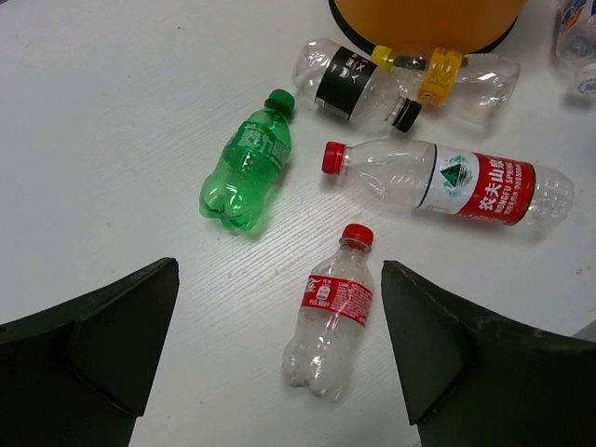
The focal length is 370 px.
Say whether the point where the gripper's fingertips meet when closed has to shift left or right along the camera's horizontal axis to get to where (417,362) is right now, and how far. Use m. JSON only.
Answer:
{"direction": "right", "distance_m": 0.042}

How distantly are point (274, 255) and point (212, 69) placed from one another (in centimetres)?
23.8

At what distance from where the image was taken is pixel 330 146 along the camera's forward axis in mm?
355

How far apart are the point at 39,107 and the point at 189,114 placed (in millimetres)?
186

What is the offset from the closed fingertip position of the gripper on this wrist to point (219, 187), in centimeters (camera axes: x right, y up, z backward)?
(-6.1, 5.3, -18.8)

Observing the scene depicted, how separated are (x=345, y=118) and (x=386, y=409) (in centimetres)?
29.2

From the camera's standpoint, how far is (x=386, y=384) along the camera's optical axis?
0.344 meters

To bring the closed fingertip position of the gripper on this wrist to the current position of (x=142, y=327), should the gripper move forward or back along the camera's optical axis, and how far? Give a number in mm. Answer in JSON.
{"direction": "back", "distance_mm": 34}

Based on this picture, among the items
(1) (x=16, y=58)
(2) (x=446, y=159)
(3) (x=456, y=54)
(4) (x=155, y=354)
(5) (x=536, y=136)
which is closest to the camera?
(4) (x=155, y=354)

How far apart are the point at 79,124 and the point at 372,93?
0.337 meters

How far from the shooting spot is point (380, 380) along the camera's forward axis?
1.132ft

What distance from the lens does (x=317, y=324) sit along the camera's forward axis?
0.309 m

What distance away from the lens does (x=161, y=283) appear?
0.437 feet

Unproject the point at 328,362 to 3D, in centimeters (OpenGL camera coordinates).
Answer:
(3.0, -11.0, -29.7)

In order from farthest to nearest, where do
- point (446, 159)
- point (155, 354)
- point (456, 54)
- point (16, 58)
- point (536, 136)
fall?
point (16, 58) > point (536, 136) > point (456, 54) > point (446, 159) > point (155, 354)

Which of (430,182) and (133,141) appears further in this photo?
(133,141)

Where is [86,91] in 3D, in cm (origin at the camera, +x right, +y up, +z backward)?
(-24.8, 16.3, -43.7)

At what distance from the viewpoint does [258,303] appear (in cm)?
36.8

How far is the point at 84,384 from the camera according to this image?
85 millimetres

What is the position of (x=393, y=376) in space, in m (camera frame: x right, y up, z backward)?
(0.097, -0.142, -0.345)

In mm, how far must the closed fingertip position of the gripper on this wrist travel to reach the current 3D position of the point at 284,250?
230

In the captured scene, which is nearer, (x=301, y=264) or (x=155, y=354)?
(x=155, y=354)

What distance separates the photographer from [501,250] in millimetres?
369

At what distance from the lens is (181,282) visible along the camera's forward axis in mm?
377

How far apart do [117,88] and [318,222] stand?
29.1 cm

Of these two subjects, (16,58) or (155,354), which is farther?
(16,58)

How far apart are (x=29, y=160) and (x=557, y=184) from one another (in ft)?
1.808
